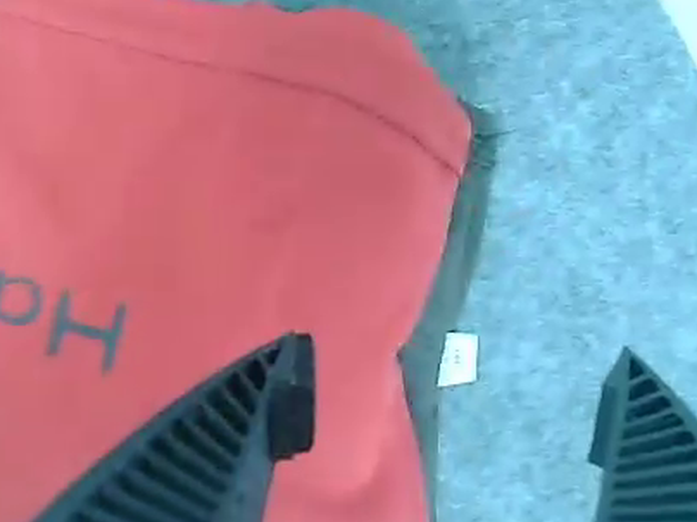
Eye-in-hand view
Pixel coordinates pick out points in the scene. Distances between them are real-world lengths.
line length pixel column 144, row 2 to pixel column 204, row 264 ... 7.0 cm.
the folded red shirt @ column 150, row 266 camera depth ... 20.4 cm.
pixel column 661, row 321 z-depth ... 29.4 cm.
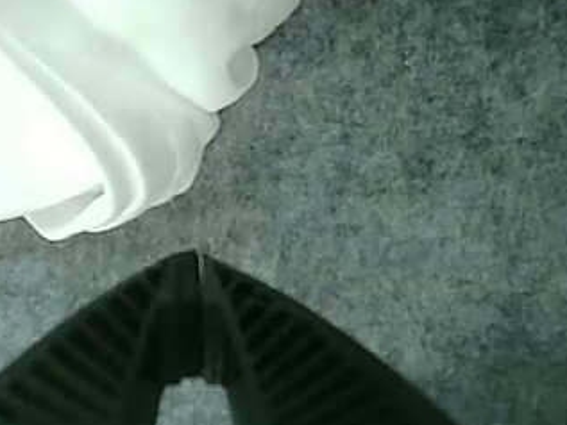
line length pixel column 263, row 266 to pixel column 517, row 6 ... 9.0 cm.
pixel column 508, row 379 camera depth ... 23.0 cm.
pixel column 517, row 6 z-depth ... 18.9 cm.
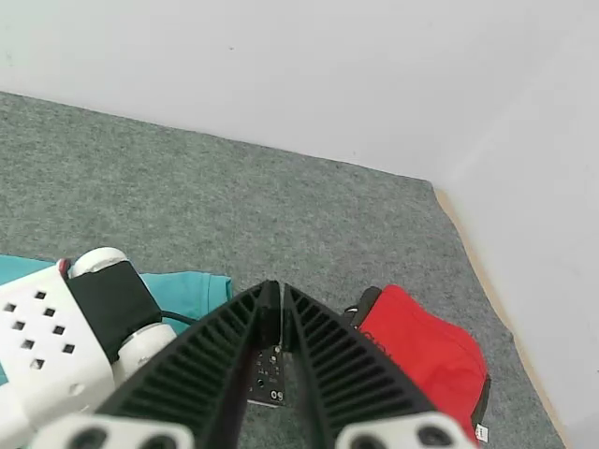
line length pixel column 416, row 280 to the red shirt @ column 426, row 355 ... 15.7 cm.
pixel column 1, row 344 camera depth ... 14.8 cm.
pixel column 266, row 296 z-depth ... 12.5 cm.
